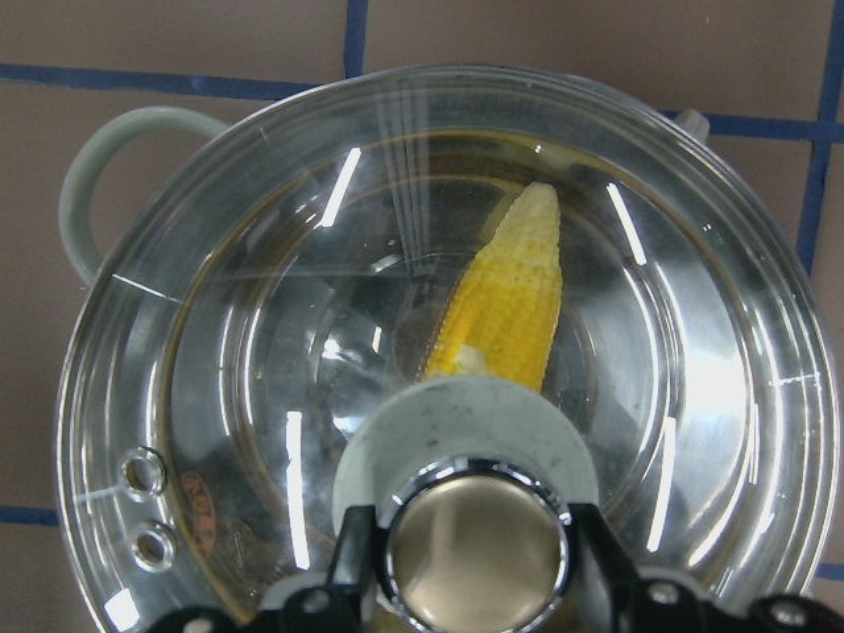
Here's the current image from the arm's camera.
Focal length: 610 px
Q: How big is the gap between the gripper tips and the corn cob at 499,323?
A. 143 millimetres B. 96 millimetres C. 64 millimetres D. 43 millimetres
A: B
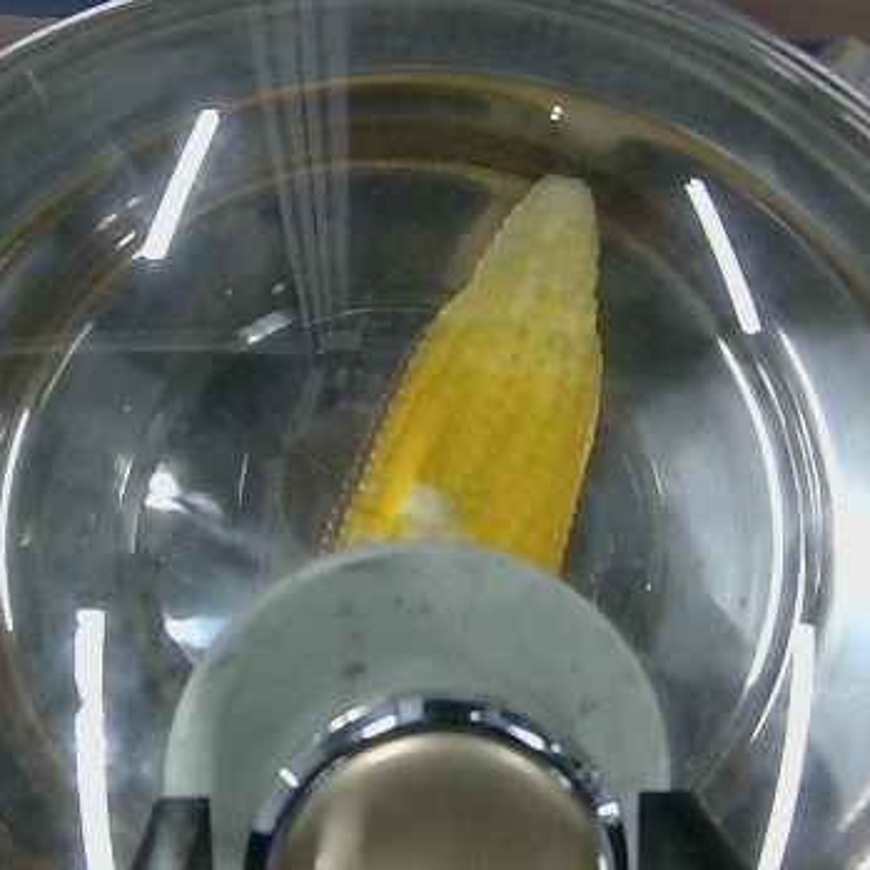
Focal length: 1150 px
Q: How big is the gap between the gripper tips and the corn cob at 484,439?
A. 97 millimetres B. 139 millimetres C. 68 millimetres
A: A
